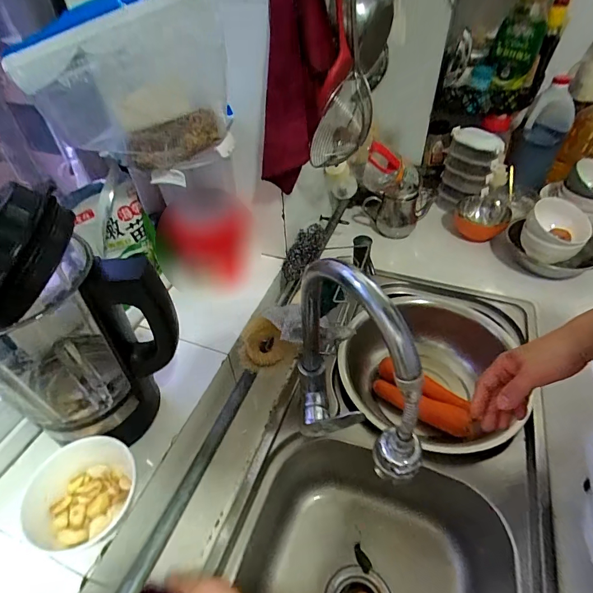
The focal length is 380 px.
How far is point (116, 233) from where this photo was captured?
1.842 feet

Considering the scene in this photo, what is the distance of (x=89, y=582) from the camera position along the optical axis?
15.16 inches

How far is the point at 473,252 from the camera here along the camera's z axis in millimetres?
990

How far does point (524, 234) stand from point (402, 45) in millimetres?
499

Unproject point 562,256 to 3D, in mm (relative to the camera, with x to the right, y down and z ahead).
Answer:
(573, -86, 810)

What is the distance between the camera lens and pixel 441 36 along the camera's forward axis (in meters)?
0.925

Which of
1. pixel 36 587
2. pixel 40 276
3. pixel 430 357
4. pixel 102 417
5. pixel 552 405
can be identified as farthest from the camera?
pixel 430 357

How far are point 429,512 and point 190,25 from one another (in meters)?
0.772

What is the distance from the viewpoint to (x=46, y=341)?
0.454m

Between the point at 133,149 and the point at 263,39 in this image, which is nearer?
the point at 133,149

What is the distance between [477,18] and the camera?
2.848 feet

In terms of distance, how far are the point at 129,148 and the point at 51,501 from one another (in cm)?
40.9

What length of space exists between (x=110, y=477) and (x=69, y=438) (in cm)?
6.7

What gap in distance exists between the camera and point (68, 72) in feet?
1.165

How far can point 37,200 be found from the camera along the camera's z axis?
0.323 metres

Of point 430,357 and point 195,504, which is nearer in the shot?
point 195,504

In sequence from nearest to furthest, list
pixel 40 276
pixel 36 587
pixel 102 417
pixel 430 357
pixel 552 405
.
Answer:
pixel 40 276
pixel 102 417
pixel 36 587
pixel 552 405
pixel 430 357

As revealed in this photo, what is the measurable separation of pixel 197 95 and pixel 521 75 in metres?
0.754

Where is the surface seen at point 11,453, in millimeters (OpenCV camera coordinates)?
(-348, 191, 459)

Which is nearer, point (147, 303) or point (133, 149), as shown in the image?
point (147, 303)

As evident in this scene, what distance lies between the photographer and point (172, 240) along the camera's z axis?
669 millimetres

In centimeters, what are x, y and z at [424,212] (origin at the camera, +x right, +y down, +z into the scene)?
(31.3, -20.5, 91.8)

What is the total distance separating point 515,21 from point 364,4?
0.508 metres
